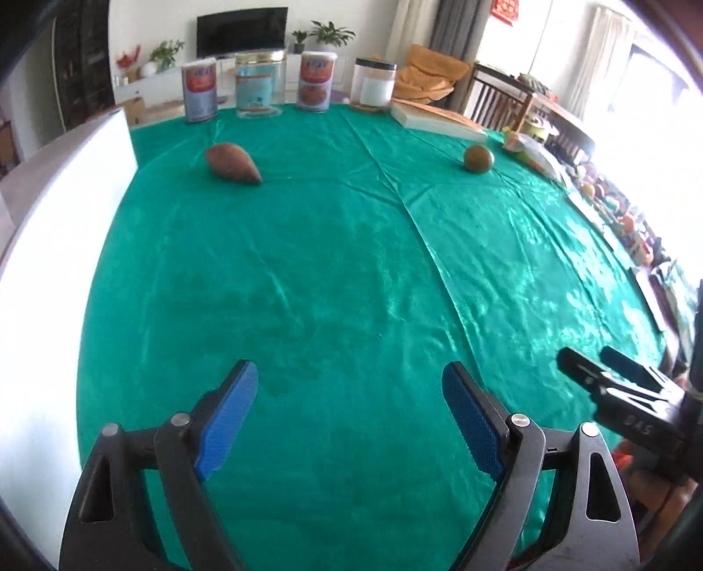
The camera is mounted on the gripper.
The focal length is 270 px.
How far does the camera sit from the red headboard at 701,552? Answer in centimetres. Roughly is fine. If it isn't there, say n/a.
n/a
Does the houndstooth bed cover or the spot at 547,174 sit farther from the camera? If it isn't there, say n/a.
n/a
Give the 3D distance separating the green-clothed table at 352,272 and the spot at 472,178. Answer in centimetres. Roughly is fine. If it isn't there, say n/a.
28 cm
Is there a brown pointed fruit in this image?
Yes
